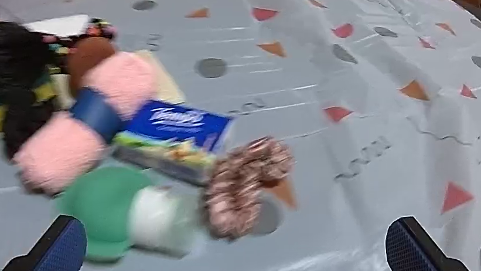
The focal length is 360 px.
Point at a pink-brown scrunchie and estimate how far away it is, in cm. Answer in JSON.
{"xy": [265, 162], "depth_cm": 24.2}
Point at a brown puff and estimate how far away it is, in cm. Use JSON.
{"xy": [89, 50], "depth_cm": 28.6}
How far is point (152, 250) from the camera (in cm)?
21.0
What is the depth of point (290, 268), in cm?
20.4
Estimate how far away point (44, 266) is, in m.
0.080
